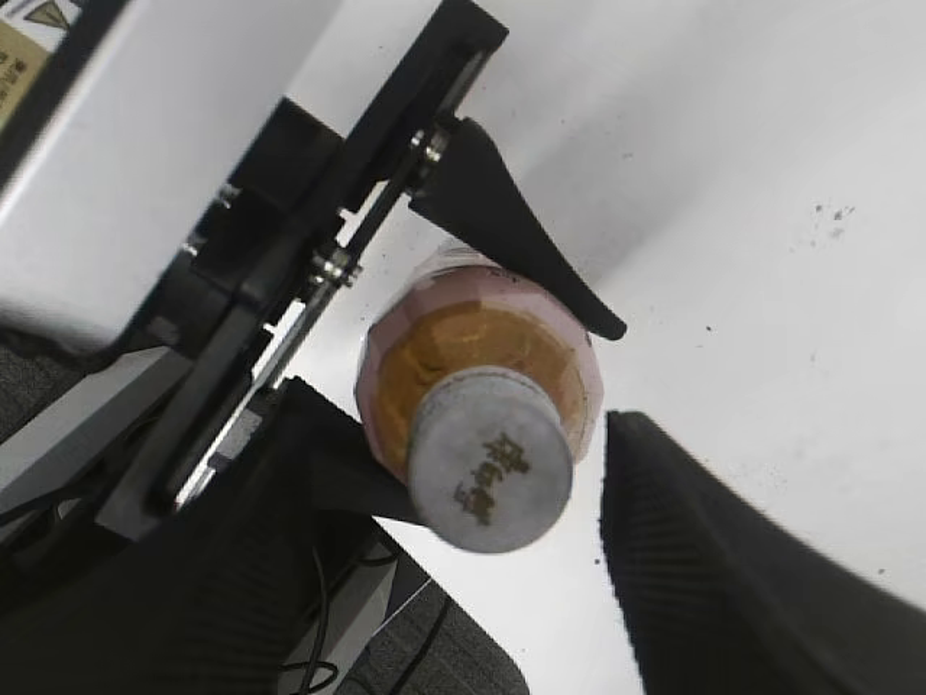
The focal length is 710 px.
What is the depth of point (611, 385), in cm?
34.4
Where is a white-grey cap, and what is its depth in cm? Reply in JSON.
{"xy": [489, 459], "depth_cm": 12.5}
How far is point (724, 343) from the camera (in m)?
0.34
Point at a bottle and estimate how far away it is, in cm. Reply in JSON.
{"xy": [481, 380], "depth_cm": 13.2}
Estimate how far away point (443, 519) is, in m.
0.13
